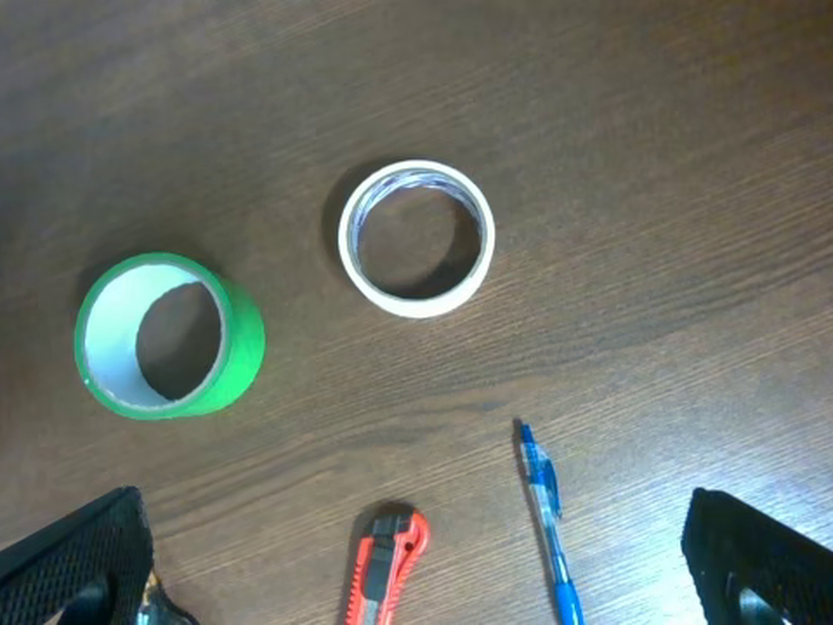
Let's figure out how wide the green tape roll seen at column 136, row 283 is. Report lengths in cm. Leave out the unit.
9.7
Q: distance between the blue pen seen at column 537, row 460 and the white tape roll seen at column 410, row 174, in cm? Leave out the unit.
18.3
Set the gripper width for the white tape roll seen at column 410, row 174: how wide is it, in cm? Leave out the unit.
8.9
